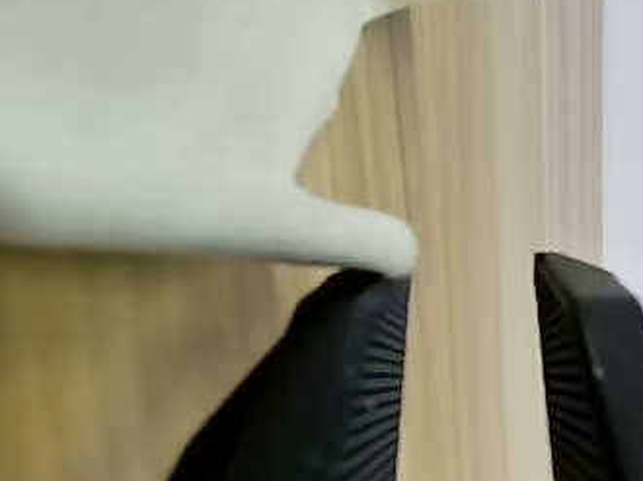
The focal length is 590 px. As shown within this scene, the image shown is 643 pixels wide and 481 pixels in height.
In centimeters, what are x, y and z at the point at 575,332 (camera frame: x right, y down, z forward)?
(2.9, 1.1, 6.5)

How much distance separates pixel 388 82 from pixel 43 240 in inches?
4.07

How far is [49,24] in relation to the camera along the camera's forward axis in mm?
83

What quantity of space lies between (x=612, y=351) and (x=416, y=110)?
4.91 inches

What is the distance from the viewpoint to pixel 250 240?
0.286 ft

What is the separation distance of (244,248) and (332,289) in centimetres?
1.5

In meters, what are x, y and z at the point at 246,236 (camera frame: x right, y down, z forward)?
(-0.010, -0.001, 0.087)

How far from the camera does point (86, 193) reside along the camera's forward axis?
0.271ft

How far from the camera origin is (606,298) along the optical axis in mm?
69

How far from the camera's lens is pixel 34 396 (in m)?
0.090

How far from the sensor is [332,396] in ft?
0.217

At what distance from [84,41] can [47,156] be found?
17mm

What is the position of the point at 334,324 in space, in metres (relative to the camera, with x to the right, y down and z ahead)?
(0.002, 0.011, 0.076)

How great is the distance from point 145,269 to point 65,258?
12mm

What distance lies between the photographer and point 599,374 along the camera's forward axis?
0.060 meters

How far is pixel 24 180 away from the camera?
0.079 meters

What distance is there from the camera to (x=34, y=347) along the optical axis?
9.0 centimetres
